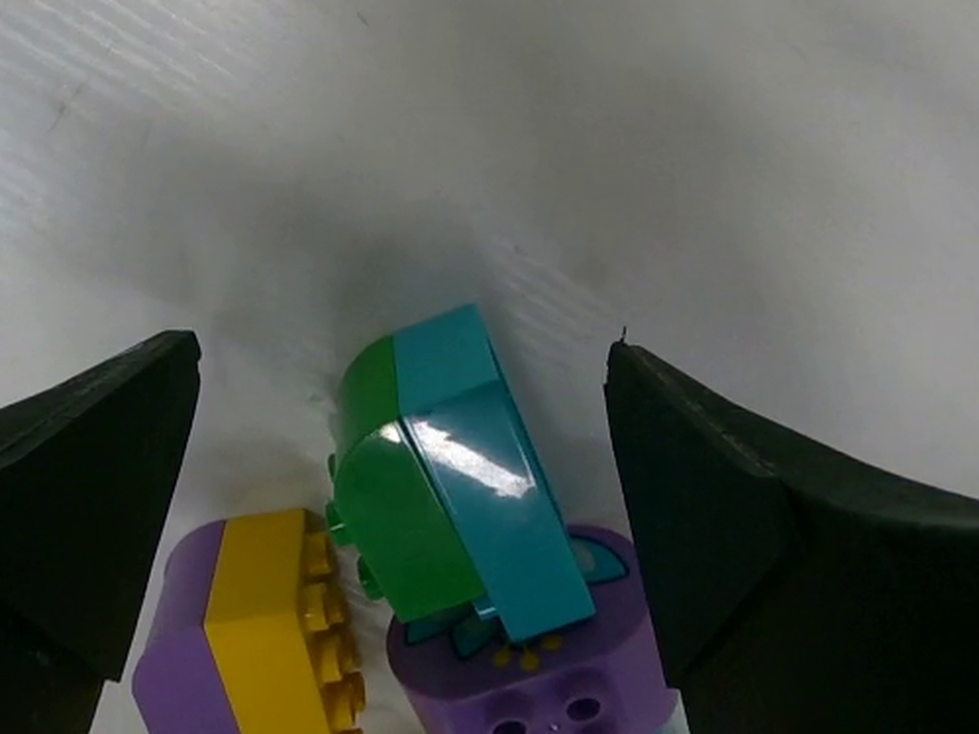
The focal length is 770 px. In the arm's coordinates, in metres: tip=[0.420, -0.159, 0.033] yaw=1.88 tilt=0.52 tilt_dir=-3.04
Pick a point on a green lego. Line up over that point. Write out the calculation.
Green lego: pixel (385, 509)
Where the gripper would land: (396, 356)
Gap right in the picture ≈ -0.003 m
Gap up in the picture ≈ -0.025 m
Picture right, in the arm's axes = (cos(yaw), sin(yaw)) = (cos(1.88), sin(1.88)) = (-0.304, 0.953)
Picture up, in the arm's axes = (-sin(yaw), cos(yaw)) = (-0.953, -0.304)
Move = gap right × picture right + gap up × picture up = -0.003 × (-0.304, 0.953) + (-0.025) × (-0.953, -0.304) = (0.025, 0.005) m
Target = tip + move = (0.420, -0.159) + (0.025, 0.005) = (0.445, -0.154) m
Distance to move = √(0.025² + 0.005²) = 0.025 m
Lined up before the move (within 0.02 m)? 0.025 ≥ 0.02, so no
